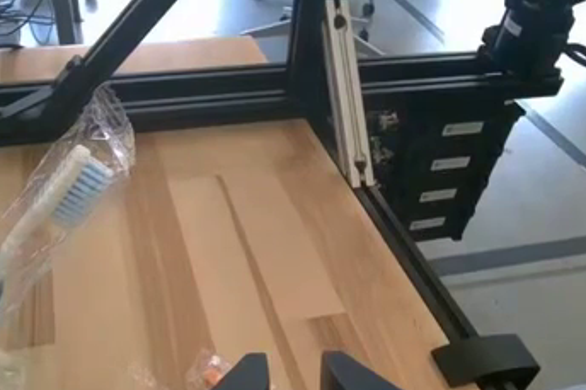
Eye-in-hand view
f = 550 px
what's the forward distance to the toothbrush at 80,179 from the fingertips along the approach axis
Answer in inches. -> 3.3 in
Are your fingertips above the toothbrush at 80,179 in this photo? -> no
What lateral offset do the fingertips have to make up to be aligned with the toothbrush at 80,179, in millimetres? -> left by 66 mm
